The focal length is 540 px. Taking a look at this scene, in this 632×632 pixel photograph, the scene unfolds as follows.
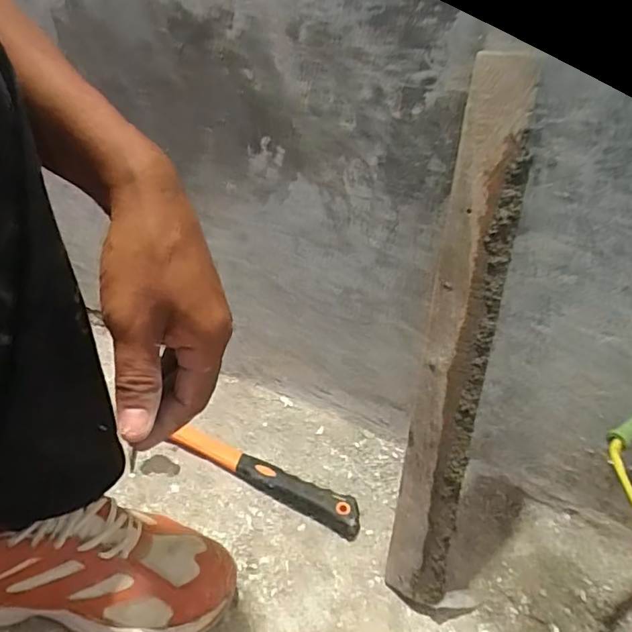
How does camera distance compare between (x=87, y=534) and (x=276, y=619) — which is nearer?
(x=87, y=534)

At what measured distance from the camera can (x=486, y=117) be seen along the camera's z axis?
391 millimetres

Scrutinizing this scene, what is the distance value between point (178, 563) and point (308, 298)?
293 mm

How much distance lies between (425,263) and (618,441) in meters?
0.221

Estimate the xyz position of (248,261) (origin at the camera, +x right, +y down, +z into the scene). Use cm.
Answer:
(-7.6, -6.2, 60.8)

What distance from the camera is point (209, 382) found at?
12.52 inches

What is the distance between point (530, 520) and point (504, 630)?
126 mm

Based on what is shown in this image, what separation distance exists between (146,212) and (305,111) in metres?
0.272

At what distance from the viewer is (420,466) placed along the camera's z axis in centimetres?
47.0

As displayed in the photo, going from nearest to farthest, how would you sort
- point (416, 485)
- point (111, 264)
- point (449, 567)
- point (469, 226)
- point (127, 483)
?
point (111, 264), point (469, 226), point (416, 485), point (449, 567), point (127, 483)

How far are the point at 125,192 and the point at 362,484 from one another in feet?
1.444

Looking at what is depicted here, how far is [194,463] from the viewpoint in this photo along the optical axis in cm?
62.1

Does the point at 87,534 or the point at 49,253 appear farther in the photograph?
the point at 87,534

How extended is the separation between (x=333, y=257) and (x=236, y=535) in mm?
303

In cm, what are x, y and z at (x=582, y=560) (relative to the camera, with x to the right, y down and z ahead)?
(27.4, 25.2, 55.2)

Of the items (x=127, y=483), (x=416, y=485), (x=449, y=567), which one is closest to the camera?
(x=416, y=485)

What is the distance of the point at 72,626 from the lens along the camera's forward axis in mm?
462

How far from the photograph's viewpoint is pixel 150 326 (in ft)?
0.945

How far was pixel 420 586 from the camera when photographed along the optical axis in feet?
1.597

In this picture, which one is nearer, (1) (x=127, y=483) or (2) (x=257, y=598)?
(2) (x=257, y=598)

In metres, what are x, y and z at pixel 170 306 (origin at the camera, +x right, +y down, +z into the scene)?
(-0.079, -0.005, 0.288)

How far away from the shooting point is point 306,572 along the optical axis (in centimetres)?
52.3

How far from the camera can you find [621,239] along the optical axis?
16.83 inches
